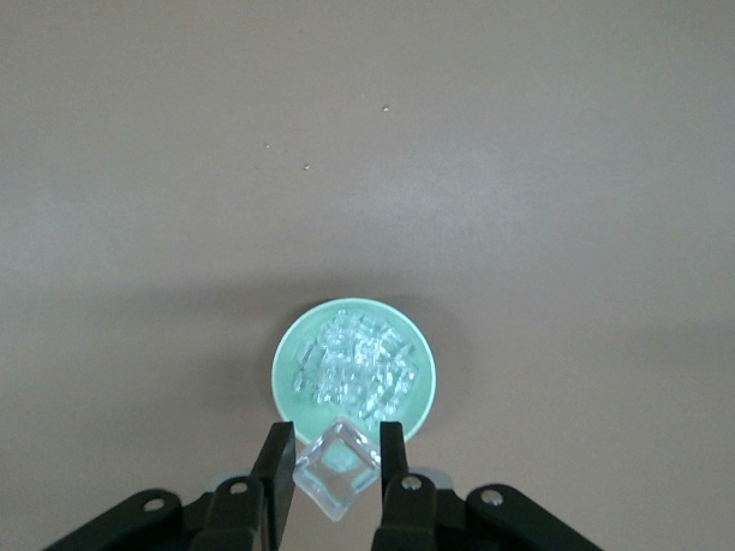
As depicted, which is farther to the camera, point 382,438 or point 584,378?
point 584,378

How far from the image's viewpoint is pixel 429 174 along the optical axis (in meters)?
0.415

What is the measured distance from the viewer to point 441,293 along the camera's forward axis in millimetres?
424

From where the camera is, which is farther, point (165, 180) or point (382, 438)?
point (165, 180)

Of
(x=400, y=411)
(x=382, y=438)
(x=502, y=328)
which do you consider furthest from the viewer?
(x=502, y=328)

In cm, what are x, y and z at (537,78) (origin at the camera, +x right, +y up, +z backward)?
(14.9, 17.3, -40.8)

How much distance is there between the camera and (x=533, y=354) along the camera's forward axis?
1.400 ft

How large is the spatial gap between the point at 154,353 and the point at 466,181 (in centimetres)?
32.8

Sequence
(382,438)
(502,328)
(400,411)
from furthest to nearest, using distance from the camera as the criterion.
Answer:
(502,328) > (400,411) > (382,438)

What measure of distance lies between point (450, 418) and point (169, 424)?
0.265 metres

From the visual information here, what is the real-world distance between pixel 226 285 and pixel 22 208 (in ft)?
0.659

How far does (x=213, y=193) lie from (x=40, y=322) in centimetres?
20.5

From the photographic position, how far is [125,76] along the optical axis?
41.2cm

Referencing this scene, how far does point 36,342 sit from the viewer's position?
0.432m

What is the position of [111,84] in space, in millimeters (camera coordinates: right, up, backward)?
(-230, 171, -413)

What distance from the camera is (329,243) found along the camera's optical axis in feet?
1.383

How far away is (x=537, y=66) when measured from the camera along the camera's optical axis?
407 millimetres

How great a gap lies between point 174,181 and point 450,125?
9.96 inches

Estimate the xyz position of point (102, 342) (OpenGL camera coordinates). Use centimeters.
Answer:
(-24.8, -6.3, -43.2)

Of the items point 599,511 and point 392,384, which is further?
point 599,511

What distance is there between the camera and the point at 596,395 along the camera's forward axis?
42.9 centimetres

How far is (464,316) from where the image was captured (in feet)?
1.394

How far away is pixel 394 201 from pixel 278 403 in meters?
0.202
